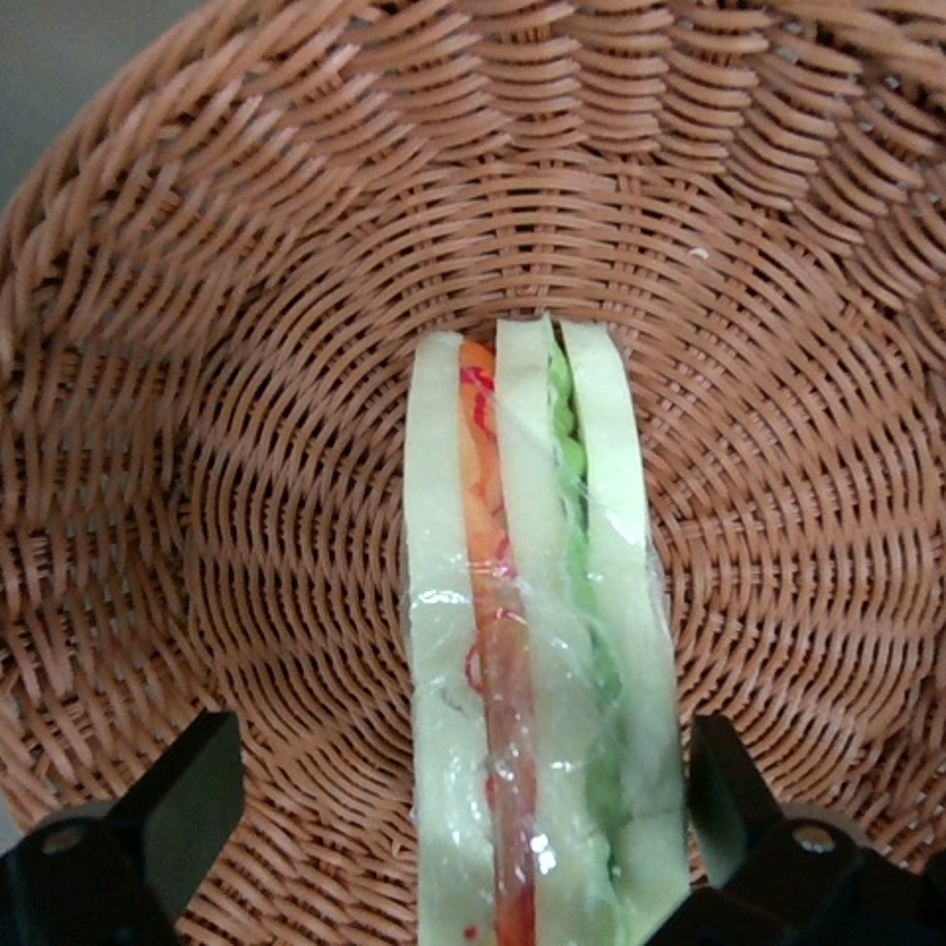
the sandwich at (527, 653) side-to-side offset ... right by 0.5in
